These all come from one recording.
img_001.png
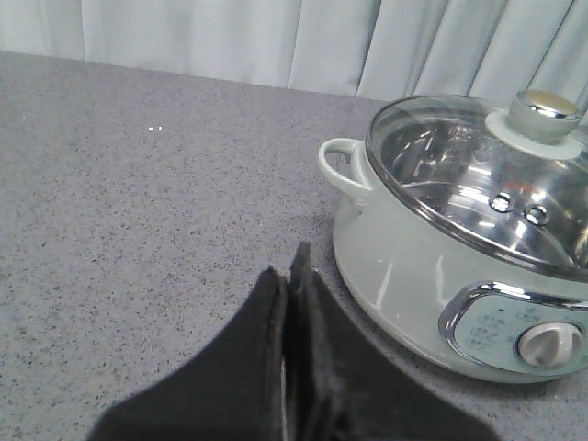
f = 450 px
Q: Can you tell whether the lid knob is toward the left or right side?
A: right
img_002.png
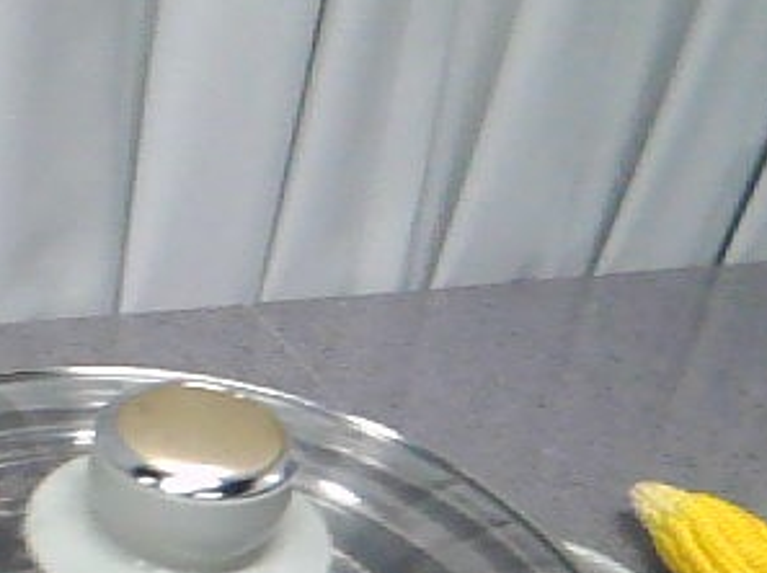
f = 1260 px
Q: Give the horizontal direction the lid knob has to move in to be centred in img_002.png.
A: right
